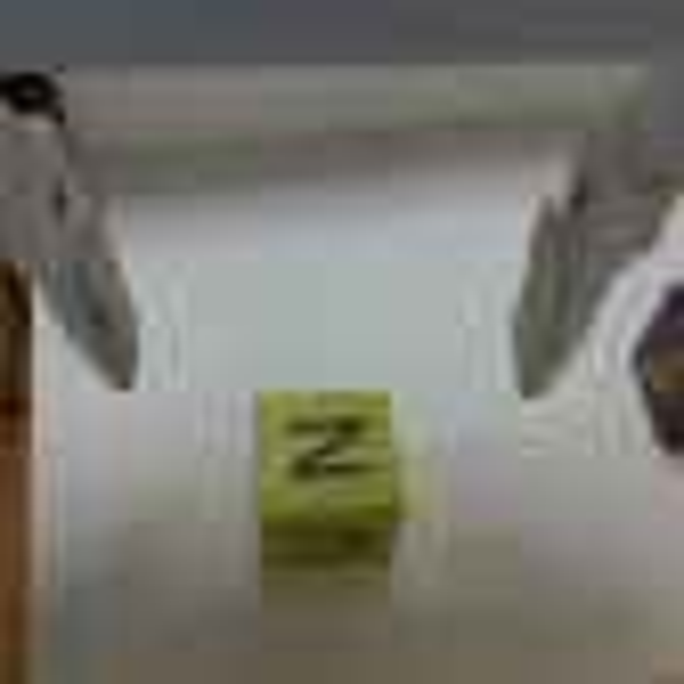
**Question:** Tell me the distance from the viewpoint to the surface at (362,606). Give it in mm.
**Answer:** 226 millimetres

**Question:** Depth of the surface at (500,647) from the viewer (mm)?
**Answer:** 222 millimetres

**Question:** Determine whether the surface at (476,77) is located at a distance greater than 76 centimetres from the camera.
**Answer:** no

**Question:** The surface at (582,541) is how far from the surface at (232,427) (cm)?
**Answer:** 10.5 centimetres

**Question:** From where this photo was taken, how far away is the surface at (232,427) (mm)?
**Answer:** 253 millimetres

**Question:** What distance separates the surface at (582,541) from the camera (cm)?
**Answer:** 24.0 centimetres

